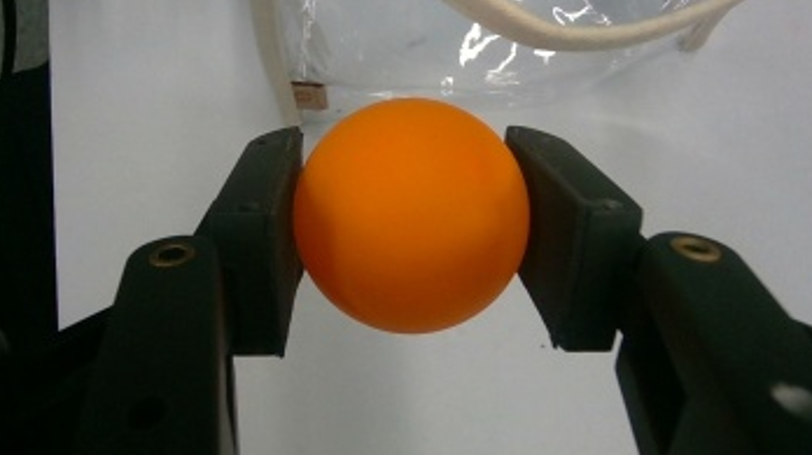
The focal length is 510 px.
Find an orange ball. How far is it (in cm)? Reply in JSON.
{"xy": [411, 208], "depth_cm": 8.5}
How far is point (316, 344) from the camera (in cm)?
29.7
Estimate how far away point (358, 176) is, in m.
0.089
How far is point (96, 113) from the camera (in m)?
0.333
